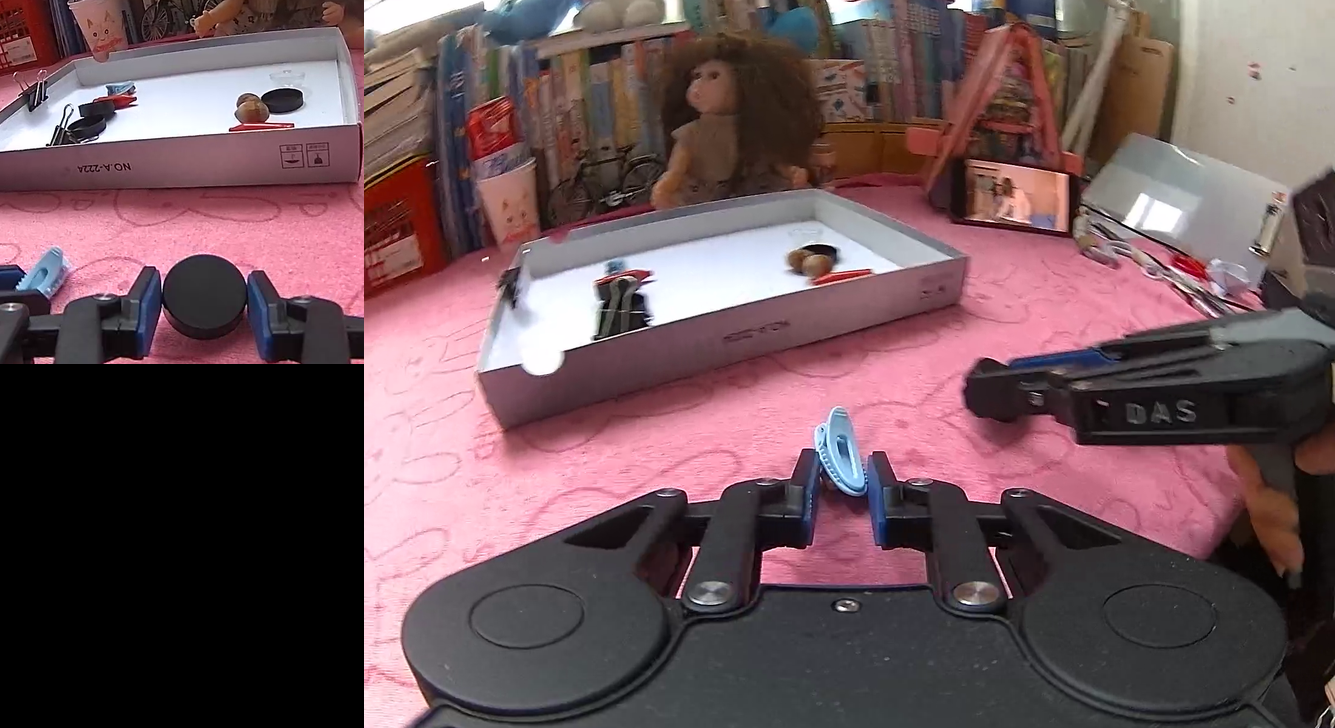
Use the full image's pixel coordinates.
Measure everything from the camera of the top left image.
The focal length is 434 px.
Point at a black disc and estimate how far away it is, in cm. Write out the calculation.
Location: (204, 303)
Edge pixels: (204, 254), (204, 339)
Span in the image = 339 - 254 = 85 px
Actual span ≈ 3.0 cm
Distance = focal length * actual span / span in the image = 434 * 3.0 / 85 = 15.3 cm
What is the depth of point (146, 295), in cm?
11.7
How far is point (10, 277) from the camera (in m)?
0.182
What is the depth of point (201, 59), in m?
0.439
